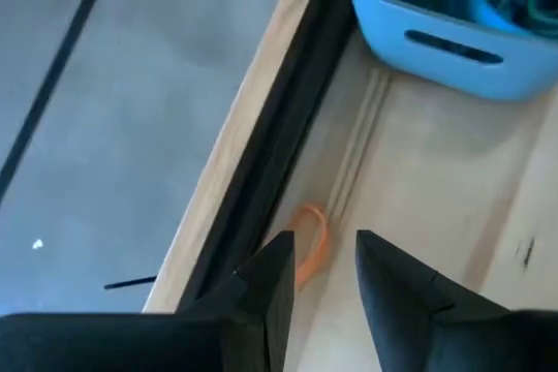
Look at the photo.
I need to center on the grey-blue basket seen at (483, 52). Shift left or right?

Right.

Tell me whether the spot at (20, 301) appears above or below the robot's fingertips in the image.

Below.

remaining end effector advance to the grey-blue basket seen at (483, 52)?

2.6 centimeters.

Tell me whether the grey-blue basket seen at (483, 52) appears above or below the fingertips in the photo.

Above.

